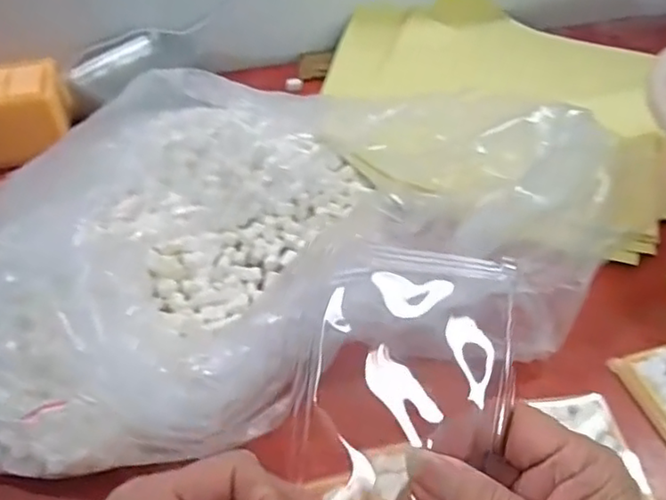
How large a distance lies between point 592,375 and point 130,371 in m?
0.339

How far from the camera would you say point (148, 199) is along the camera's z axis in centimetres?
58.2

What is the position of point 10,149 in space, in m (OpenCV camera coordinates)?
(-0.332, -0.103, 0.687)

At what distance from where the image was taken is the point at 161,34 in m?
0.816

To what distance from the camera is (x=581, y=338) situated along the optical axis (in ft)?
1.682

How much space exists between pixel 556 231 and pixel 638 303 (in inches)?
4.72

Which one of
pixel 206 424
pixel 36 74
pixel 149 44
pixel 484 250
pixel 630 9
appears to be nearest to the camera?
pixel 206 424

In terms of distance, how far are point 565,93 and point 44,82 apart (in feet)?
2.027

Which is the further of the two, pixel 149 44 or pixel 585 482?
pixel 149 44

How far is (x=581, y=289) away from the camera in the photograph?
482mm

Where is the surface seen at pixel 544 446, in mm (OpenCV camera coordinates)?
(78, 72, 229)

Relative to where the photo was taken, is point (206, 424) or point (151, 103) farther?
point (151, 103)

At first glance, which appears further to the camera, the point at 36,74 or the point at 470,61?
the point at 470,61

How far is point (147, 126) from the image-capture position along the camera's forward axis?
58.7cm

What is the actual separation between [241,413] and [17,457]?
0.143 metres

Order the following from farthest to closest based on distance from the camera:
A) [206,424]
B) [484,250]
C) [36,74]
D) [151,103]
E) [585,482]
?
[36,74]
[151,103]
[484,250]
[206,424]
[585,482]

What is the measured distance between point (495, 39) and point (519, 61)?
45 mm

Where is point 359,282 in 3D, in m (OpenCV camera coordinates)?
(0.021, 0.025, 0.485)

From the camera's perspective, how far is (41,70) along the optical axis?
2.336ft

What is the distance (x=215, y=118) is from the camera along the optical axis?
60.8cm

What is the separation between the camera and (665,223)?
1.966ft

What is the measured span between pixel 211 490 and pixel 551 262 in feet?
1.088

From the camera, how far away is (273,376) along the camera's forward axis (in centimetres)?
45.6
